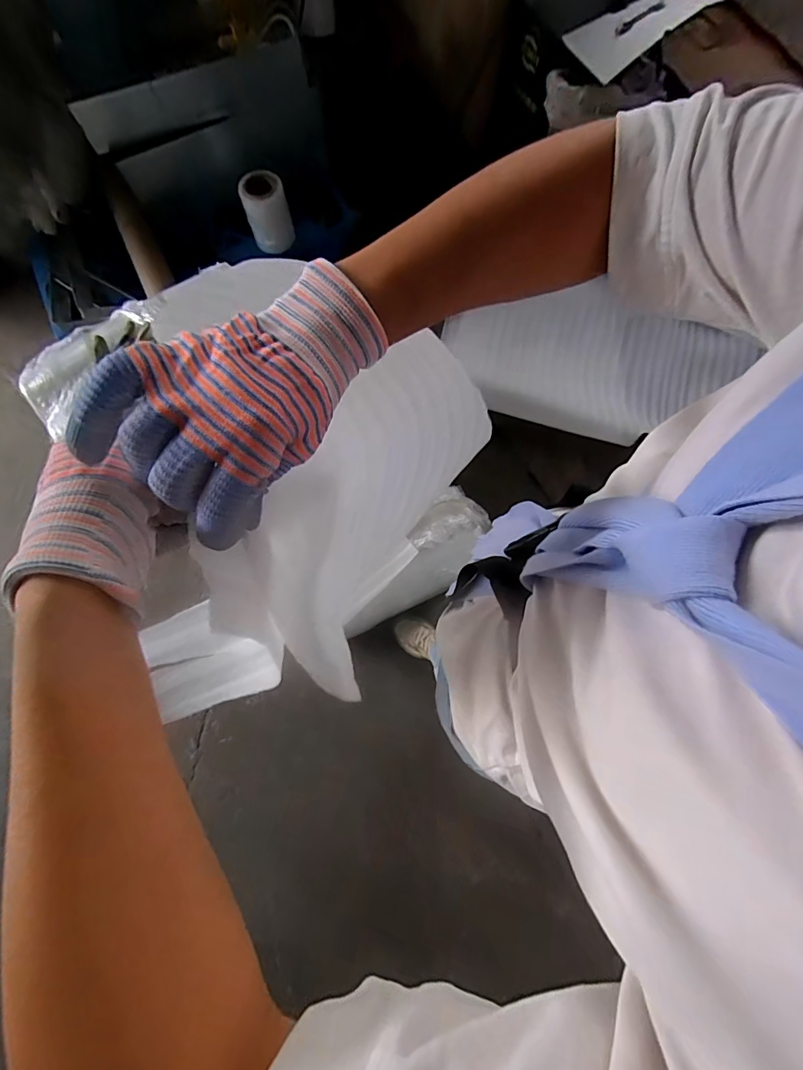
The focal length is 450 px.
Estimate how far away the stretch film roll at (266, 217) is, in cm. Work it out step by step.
Opposite edges: (254, 170), (282, 253)
Real size ≈ 25.9 cm
Apparent size = sqrt((282 - 254)^2 + (253 - 170)^2) = 88 px
Depth = focal length * real size / apparent size = 450 * 25.9 / 88 = 132.4 cm
